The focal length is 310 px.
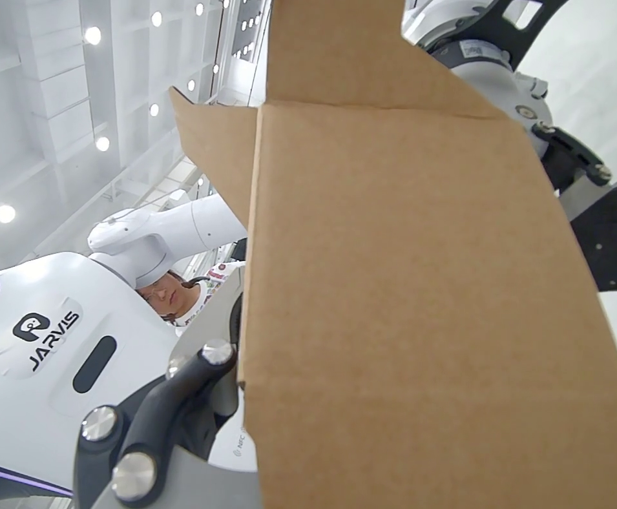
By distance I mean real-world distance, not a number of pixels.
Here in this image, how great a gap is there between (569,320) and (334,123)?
0.078 m

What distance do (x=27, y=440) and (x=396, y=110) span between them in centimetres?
40.6

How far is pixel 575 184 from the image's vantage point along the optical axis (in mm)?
157

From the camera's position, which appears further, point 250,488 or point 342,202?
point 342,202

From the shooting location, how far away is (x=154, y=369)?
1.205 feet

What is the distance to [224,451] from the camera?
1.285 ft

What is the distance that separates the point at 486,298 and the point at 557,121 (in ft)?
1.236

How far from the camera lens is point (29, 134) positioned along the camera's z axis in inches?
142.13

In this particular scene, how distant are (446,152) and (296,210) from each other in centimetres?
5.1

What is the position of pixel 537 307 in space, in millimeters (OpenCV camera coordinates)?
(52, 12, 74)

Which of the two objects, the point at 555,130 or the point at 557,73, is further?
the point at 557,73

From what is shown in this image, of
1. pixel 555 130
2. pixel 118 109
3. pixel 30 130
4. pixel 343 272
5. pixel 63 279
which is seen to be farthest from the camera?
pixel 118 109

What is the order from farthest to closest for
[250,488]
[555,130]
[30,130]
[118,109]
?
[118,109], [30,130], [555,130], [250,488]

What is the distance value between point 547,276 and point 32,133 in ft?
18.148

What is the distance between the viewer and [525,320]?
0.072 meters

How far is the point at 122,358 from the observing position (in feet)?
1.112

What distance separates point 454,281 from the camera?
7.4cm

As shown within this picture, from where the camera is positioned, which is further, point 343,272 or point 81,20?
point 81,20

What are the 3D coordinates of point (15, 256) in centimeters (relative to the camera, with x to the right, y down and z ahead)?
(-427.9, 1.9, 379.7)

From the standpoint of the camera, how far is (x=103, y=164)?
487.4 centimetres

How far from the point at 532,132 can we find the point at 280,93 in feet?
0.463

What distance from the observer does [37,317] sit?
0.287m

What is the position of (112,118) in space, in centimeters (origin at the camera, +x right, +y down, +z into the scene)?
(-326.9, -229.8, 469.2)
